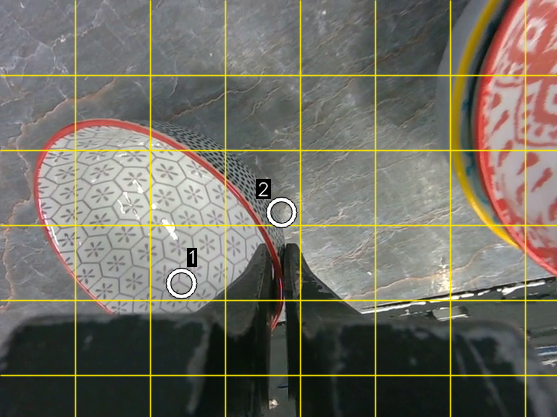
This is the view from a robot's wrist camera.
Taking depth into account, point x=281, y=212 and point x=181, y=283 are 7.0 cm apart.
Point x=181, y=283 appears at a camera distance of 17.6 cm.
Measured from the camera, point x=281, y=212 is 20.5 cm away.
